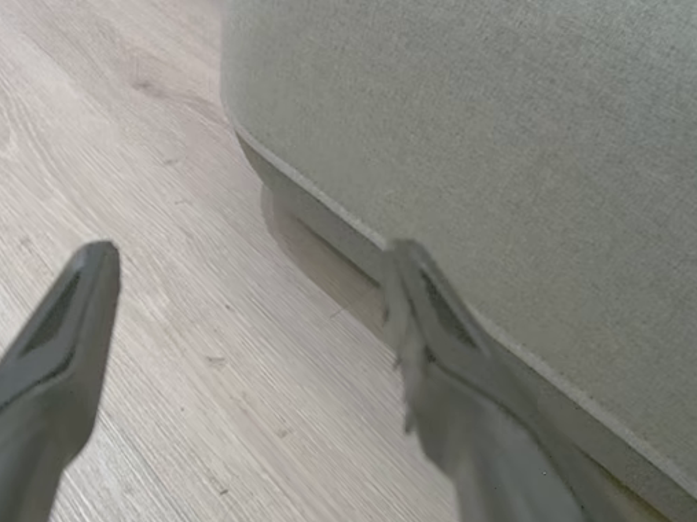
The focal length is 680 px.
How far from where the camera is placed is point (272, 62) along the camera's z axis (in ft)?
1.44

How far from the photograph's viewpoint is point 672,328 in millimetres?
343

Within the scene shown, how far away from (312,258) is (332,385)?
0.12 metres

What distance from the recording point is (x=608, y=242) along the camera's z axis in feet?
1.12

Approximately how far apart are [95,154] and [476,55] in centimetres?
42.3

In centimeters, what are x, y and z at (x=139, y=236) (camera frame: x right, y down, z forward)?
(-18.4, -2.1, 57.4)

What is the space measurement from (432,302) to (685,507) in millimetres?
382

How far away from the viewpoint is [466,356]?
87 millimetres

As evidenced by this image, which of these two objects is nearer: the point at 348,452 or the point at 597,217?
the point at 597,217

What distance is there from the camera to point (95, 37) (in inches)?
29.19

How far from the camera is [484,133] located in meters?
0.36

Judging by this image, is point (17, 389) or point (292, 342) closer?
point (17, 389)

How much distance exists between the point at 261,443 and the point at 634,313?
26.0 cm

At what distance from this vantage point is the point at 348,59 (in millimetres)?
391

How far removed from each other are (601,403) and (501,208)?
12.4 cm

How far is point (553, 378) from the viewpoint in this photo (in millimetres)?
412

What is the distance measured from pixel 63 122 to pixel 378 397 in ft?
1.35

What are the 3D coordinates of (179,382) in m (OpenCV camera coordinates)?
(-0.126, 0.089, 0.499)

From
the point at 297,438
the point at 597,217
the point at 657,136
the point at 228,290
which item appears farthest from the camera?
the point at 228,290

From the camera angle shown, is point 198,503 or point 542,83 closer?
point 542,83

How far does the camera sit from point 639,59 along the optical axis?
11.70 inches

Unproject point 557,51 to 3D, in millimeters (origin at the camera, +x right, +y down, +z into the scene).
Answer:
(96, -98, 316)

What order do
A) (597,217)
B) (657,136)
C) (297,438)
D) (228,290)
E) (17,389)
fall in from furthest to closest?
(228,290), (297,438), (597,217), (657,136), (17,389)
